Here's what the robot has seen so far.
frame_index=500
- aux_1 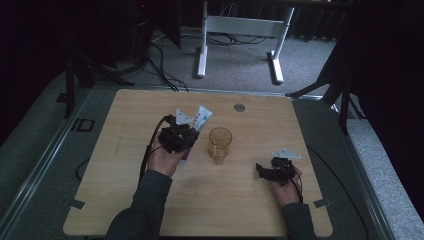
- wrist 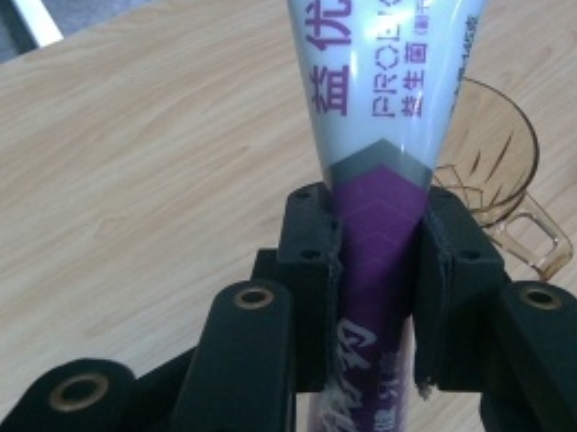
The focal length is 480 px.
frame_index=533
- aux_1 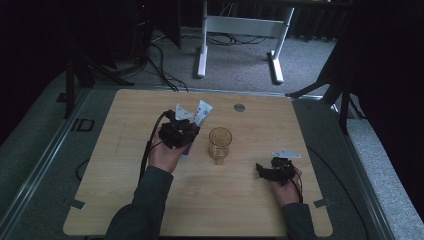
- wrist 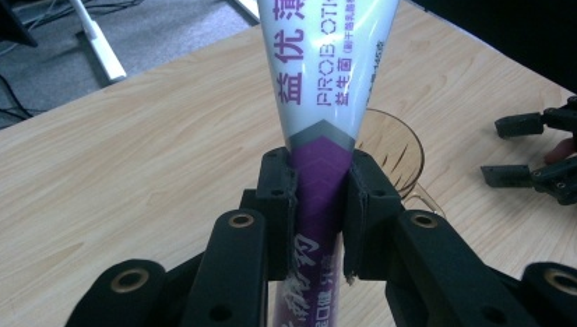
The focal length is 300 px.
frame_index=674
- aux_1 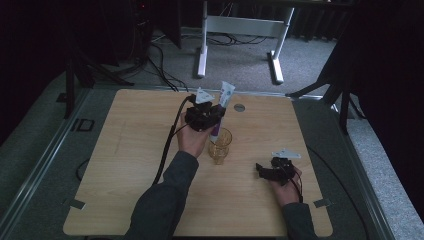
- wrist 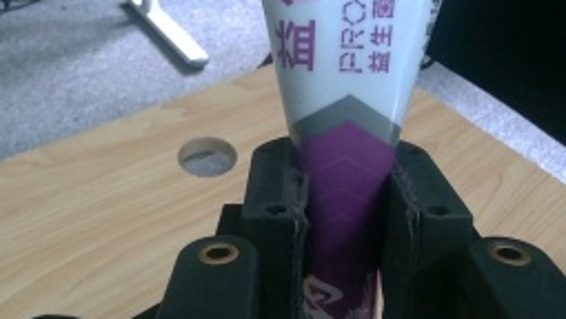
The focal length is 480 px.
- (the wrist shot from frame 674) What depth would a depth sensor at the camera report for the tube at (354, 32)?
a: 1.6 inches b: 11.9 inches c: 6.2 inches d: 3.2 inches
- d: 3.2 inches
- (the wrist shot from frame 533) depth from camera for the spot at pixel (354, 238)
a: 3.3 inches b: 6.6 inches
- a: 3.3 inches
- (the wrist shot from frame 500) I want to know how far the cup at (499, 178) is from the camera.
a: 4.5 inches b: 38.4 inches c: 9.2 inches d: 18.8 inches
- c: 9.2 inches
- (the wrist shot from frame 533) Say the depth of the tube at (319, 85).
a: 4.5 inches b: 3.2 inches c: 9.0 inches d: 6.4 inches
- b: 3.2 inches
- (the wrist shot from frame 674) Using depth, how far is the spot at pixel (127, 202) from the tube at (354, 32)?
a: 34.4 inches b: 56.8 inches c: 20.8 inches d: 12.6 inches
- d: 12.6 inches
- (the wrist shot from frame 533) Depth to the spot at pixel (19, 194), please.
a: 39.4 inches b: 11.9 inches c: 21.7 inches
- b: 11.9 inches
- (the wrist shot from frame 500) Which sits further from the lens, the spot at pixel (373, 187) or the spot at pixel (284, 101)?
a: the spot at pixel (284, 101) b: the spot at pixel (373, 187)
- a: the spot at pixel (284, 101)
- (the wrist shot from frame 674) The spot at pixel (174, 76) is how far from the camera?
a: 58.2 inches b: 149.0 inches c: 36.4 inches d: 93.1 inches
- a: 58.2 inches
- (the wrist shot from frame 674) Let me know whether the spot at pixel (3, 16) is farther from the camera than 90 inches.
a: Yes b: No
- b: No
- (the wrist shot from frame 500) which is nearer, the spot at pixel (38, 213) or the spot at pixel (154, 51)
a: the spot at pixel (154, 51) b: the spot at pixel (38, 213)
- b: the spot at pixel (38, 213)
